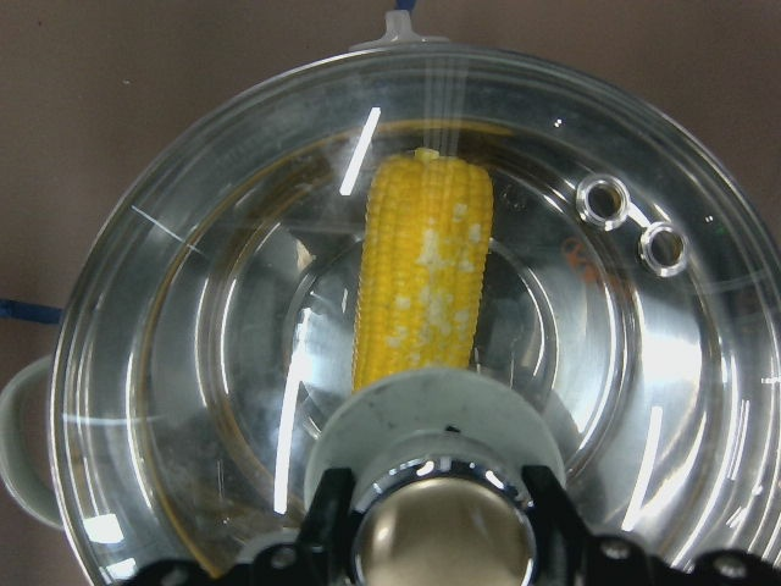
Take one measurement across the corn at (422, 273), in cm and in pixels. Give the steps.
True size ≈ 4.8 cm
Edge pixels: (362, 267), (481, 280)
Size in the image = √((481 − 362)² + (280 − 267)²) = 120 px
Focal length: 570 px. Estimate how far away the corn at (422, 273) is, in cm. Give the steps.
Distance = focal length × true size / size in the image = 570 × 4.8 / 120 = 22.8 cm
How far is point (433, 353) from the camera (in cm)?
22.3
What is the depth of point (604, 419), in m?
0.259
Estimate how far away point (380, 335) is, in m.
0.225
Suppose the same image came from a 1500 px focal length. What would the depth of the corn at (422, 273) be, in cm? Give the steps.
Distance = focal length × true size / size in the image = 1500 × 4.8 / 120 = 60.0 cm
